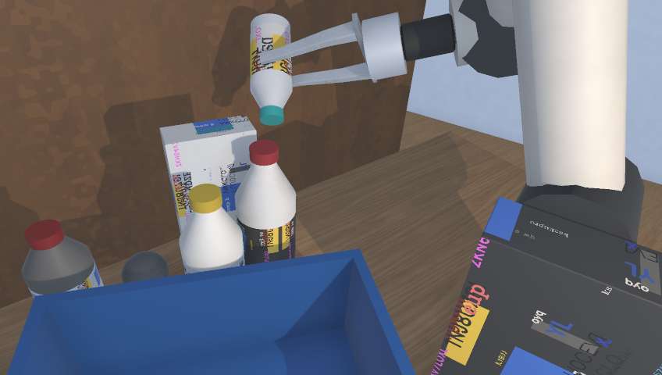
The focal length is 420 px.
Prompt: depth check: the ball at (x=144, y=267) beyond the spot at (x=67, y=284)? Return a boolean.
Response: True

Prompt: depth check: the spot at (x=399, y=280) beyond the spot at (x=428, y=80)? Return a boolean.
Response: False

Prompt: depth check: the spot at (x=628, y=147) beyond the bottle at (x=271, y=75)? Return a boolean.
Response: True

